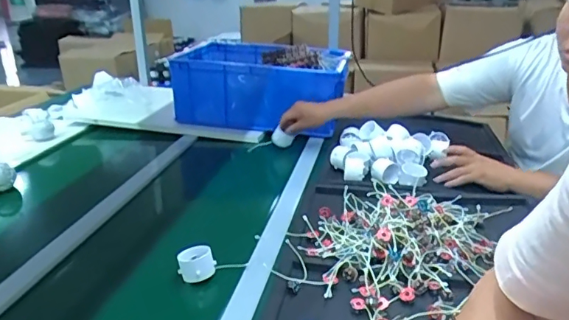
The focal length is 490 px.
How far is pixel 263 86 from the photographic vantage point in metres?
1.40

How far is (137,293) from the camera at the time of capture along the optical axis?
694 mm

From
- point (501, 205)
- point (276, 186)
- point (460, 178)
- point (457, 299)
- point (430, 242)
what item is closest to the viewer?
point (457, 299)

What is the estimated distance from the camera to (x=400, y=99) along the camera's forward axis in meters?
1.24

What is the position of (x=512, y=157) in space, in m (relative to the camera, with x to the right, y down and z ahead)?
(0.561, -0.006, 1.210)

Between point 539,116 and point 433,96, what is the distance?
244 mm

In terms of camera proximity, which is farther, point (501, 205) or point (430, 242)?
point (501, 205)

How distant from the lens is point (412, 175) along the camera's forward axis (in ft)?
3.34

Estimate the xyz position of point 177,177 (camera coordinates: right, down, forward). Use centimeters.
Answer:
(-27.1, 4.4, 124.3)

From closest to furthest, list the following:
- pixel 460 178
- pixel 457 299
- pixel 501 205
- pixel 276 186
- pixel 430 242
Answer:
pixel 457 299 < pixel 430 242 < pixel 501 205 < pixel 460 178 < pixel 276 186

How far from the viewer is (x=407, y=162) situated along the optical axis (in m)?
1.04

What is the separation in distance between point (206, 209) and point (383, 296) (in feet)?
1.92

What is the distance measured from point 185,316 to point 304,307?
18.6cm

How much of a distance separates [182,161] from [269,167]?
8.76 inches

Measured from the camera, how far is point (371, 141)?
1114 mm

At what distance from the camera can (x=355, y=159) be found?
1049 mm

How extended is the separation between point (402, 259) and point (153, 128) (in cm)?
100.5

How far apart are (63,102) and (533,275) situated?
1701mm

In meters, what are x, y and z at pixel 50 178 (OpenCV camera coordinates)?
(-0.686, 0.055, 1.442)

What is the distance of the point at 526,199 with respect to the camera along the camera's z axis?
0.92 metres

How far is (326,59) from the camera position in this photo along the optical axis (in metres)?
1.41

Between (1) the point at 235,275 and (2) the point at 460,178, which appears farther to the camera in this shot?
(2) the point at 460,178

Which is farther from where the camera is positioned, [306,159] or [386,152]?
[306,159]
